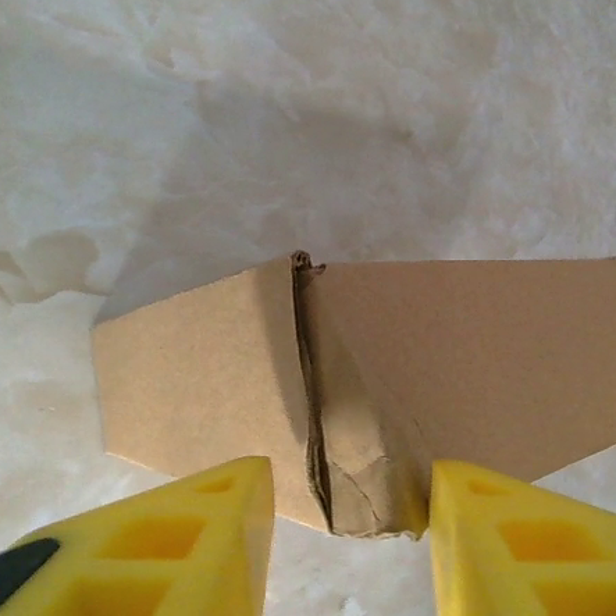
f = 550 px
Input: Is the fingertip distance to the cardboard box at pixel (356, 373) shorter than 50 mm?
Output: Yes.
